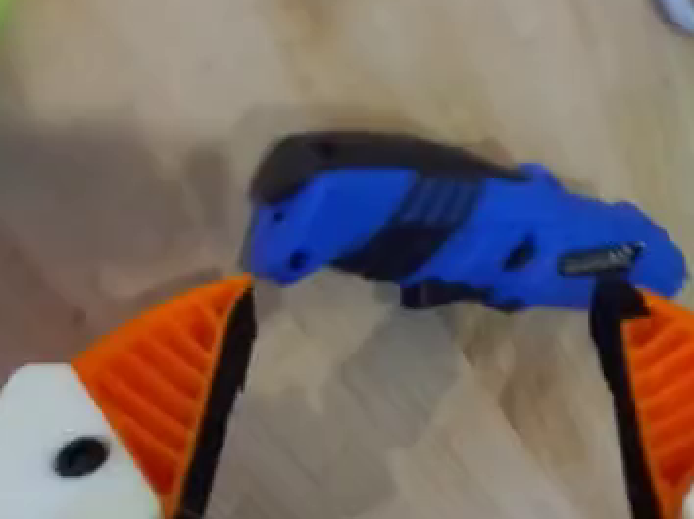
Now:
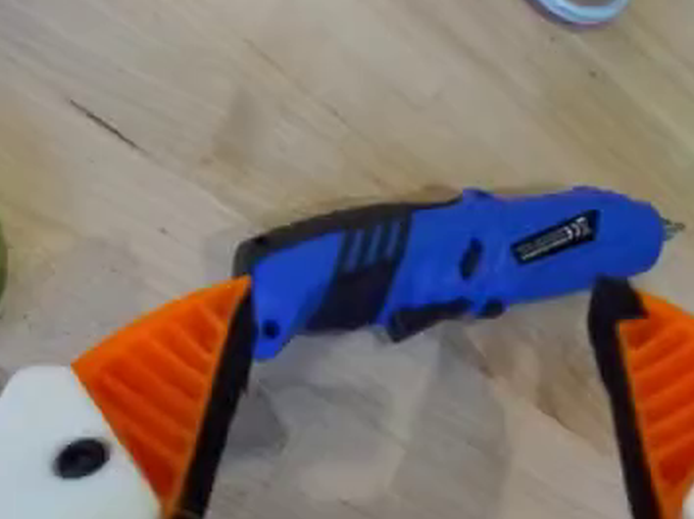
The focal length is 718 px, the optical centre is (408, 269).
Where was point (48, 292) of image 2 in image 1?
[43, 88]
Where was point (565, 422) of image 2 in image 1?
[517, 425]
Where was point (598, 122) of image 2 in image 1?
[651, 133]
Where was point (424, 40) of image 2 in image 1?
out of view
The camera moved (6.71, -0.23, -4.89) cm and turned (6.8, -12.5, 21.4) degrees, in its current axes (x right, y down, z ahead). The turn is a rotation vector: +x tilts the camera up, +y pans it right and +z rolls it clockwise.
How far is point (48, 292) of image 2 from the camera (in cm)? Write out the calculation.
In image 1: (43, 88)
Lens distortion: small
Corrected for the turn = (43, 88) rotated by (-6.8, 12.5, -21.4) degrees = (202, 290)
Shift in x = 202 - 48 = 154 px
Pixels from centre = 202 - 408 = -206 px
Depth = (focal length × move right - pixels from centre × move ahead) / shift = (718 × 6.71 - (-206) × (-4.89)) / 154 = (4817.78 - 1007.34) / 154 = 3810.44 / 154 = 24.7 cm
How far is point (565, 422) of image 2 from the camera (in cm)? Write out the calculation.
In image 1: (517, 425)
Lens distortion: small
Corrected for the turn = (517, 425) rotated by (-6.8, 12.5, -21.4) degrees = (761, 442)
Shift in x = 761 - 565 = 196 px
Pixels from centre = 761 - 408 = 353 px
Depth = (focal length × move right - pixels from centre × move ahead) / shift = (718 × 6.71 - 353 × (-4.89)) / 196 = (4817.78 - (-1726.17)) / 196 = 6543.95 / 196 = 33.4 cm
